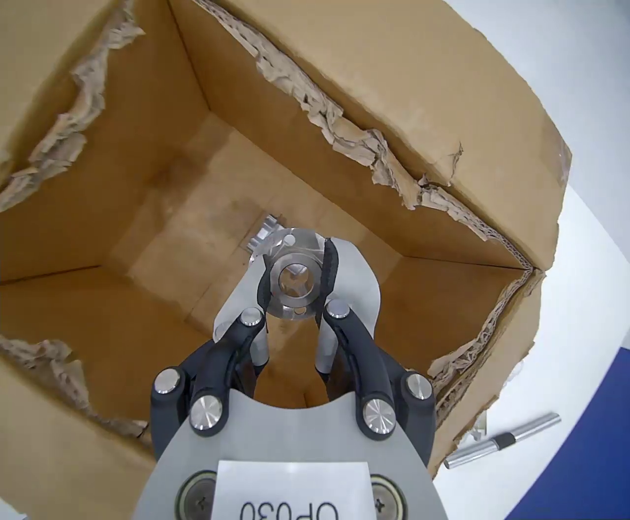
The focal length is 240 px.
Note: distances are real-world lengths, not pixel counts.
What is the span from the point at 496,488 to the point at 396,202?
21.75 inches

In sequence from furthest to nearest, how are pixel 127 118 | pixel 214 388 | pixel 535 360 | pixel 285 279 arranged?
pixel 535 360
pixel 127 118
pixel 285 279
pixel 214 388

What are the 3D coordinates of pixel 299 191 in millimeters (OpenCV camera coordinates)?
(-1, -72, 281)

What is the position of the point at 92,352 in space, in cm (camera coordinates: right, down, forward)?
(-14.2, 6.9, 15.9)

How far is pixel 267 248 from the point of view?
0.116 m

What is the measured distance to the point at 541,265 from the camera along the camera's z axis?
147 mm

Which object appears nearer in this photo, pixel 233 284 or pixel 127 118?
pixel 127 118

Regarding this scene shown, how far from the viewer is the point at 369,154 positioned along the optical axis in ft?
0.485

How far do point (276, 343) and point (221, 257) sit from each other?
12.3 cm

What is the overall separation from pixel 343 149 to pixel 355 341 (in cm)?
12.1

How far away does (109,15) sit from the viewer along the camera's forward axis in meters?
0.113

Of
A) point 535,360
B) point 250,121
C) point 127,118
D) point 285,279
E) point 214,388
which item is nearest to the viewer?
point 214,388

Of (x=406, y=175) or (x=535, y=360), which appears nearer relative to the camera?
(x=406, y=175)

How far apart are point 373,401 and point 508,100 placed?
21.7 cm

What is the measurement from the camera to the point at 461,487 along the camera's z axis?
0.342 meters

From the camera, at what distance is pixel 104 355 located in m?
0.163

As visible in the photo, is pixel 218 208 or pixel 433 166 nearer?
pixel 433 166

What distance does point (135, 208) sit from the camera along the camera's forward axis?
243mm

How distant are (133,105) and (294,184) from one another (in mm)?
164

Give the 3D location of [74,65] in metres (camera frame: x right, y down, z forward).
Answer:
(-0.119, -0.099, 0.114)

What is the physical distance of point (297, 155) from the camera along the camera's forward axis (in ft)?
0.741

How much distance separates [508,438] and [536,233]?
415 mm

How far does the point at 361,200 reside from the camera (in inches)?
9.04
